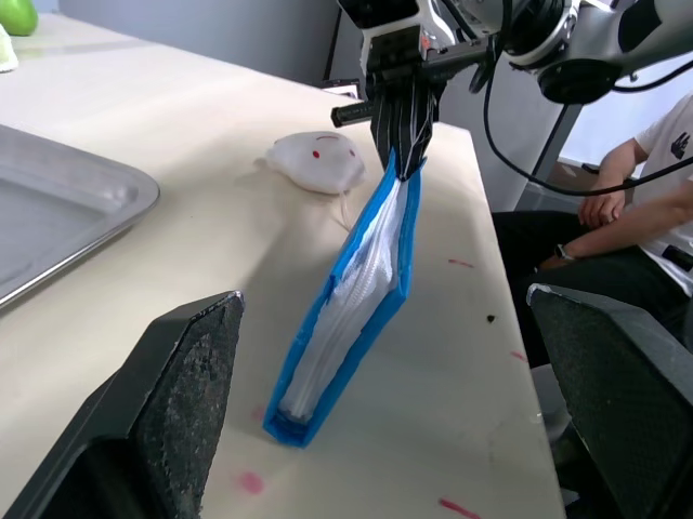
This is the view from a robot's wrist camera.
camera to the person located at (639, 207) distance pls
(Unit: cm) 98.6 cm
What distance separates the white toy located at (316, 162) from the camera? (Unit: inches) 14.7 in
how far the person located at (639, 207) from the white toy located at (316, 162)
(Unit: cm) 93.8 cm
